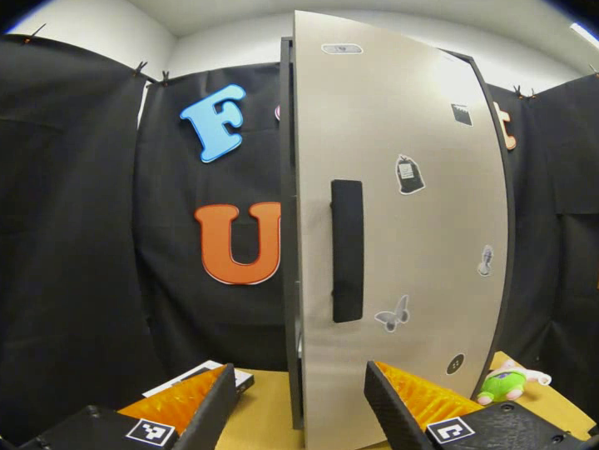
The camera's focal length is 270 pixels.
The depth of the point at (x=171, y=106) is 0.874 m.
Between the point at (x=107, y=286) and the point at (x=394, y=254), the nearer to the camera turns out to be the point at (x=394, y=254).
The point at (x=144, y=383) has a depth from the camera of 0.718 m.
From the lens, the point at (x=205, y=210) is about 0.854 m away.
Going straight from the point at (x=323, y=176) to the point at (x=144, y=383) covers 1.055 m.
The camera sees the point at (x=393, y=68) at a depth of 0.308 m.
